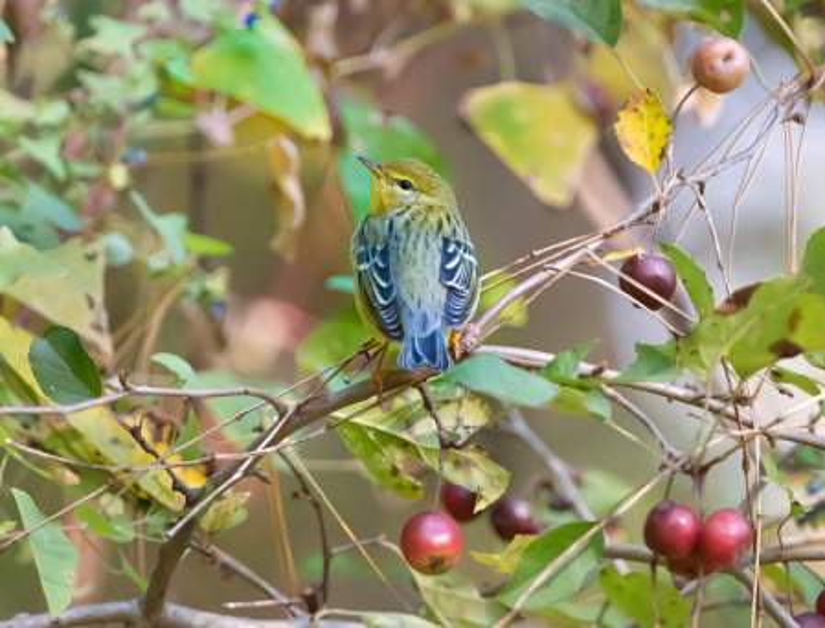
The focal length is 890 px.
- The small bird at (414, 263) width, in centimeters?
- around 5.3 centimeters
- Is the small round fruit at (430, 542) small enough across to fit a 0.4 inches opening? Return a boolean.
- false
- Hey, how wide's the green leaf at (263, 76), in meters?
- around 0.040 meters
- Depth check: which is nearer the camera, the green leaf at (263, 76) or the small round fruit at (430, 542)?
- the small round fruit
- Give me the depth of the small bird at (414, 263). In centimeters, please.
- around 39.7 centimeters
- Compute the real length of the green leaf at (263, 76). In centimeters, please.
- around 7.4 centimeters
